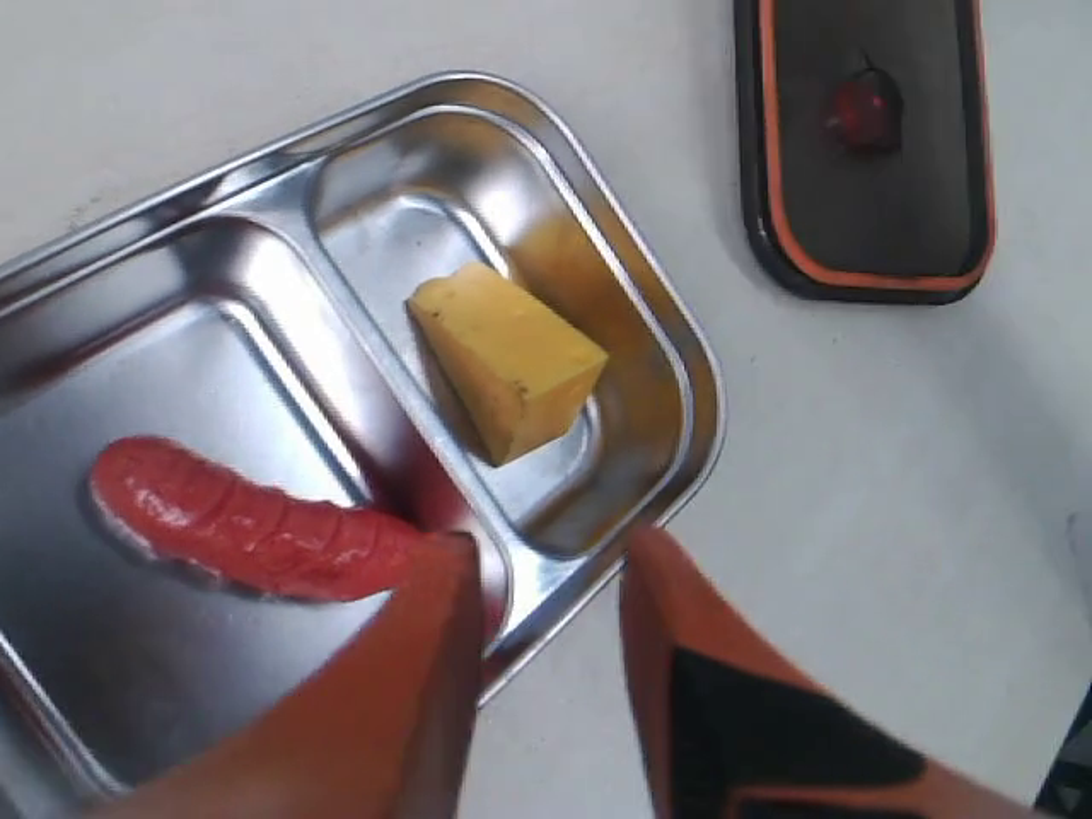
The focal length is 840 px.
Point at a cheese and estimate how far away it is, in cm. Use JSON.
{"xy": [521, 367], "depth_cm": 26.7}
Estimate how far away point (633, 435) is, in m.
0.30
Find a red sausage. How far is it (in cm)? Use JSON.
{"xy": [173, 502], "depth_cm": 22.5}
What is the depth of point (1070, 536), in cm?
42.6
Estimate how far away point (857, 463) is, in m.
0.38
